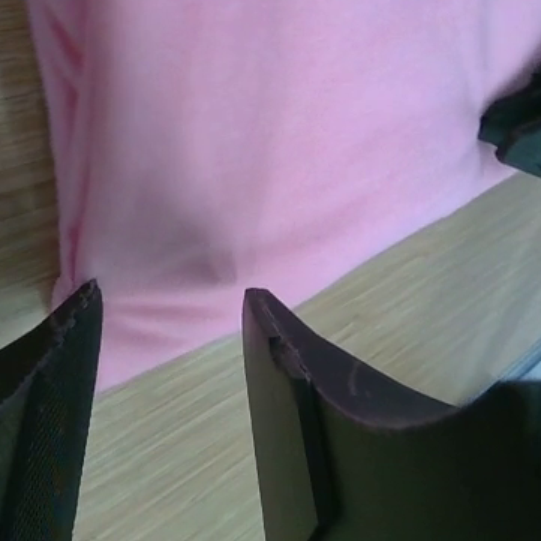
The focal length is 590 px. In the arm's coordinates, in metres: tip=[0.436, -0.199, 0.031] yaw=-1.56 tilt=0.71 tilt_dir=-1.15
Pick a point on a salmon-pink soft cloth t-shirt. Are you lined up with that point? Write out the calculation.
Salmon-pink soft cloth t-shirt: pixel (280, 41)
Going straight down, the gripper lands at: (148, 269)
Offset right in the picture ≈ 0.038 m
Offset up in the picture ≈ 0.056 m
Picture right, in the arm's axes = (cos(yaw), sin(yaw)) = (cos(-1.56), sin(-1.56)) = (0.011, -1.000)
Picture up, in the arm's axes = (-sin(yaw), cos(yaw)) = (1.000, 0.011)
Move = offset right × picture right + offset up × picture up = 0.038 × (0.011, -1.000) + 0.056 × (1.000, 0.011) = (0.056, -0.037) m
Goal = tip + move = (0.436, -0.199) + (0.056, -0.037) = (0.492, -0.236) m
Distance to move = √(0.056² + (-0.037)²) = 0.067 m
Lined up (within 0.02 m)? 0.067 ≥ 0.02, so no
